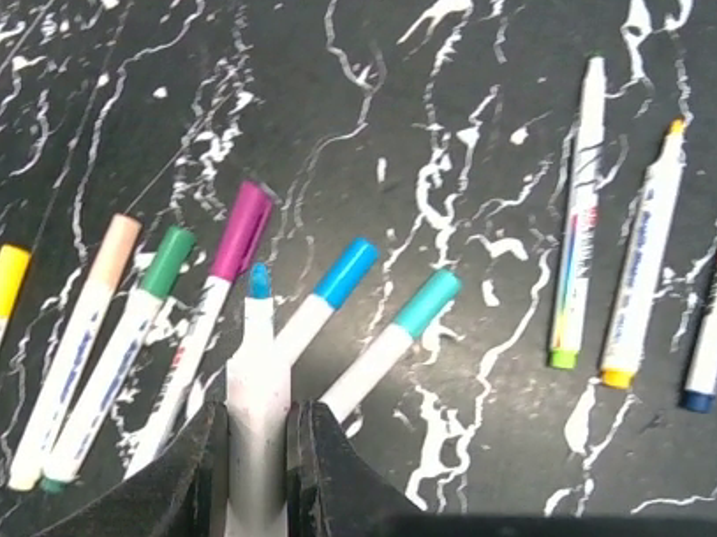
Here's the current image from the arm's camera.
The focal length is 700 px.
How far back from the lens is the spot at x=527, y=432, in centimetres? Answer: 28.6 centimetres.
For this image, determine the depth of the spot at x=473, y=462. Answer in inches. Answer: 11.2 inches.
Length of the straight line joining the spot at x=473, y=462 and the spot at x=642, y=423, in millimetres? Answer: 70 millimetres.
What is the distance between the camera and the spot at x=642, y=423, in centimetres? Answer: 28.7 centimetres.
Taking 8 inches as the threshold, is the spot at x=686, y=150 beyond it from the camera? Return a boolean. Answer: True
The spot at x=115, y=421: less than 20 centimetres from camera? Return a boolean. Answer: False
